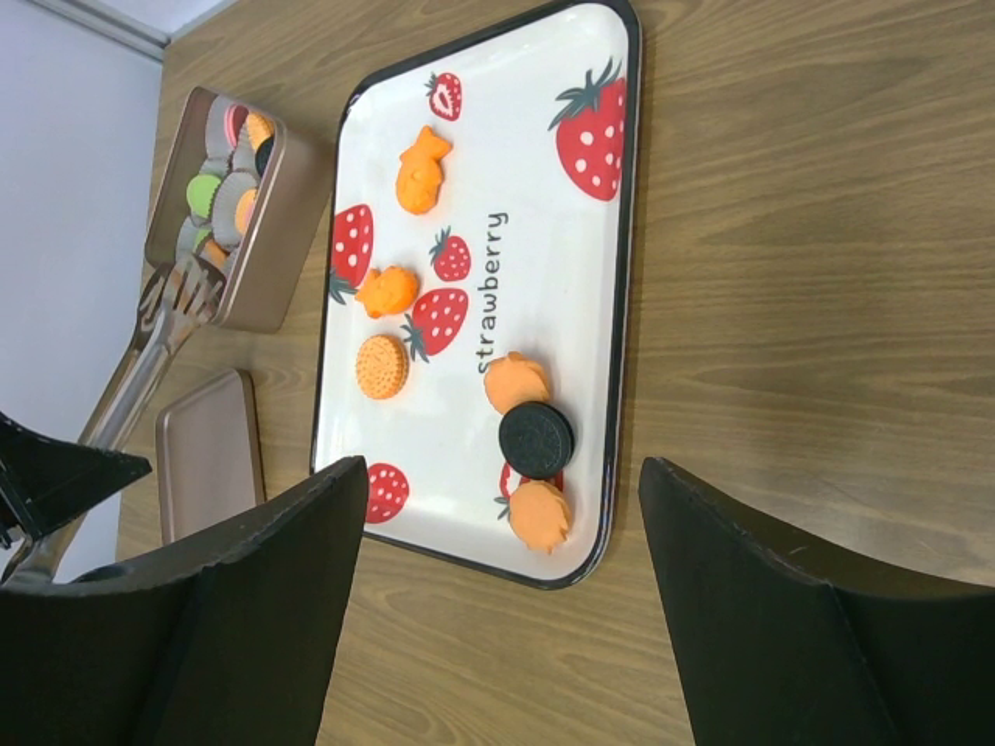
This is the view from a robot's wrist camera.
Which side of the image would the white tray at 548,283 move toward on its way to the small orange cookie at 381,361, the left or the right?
left

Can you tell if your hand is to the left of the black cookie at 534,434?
Yes

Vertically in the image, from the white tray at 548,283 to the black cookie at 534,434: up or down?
down

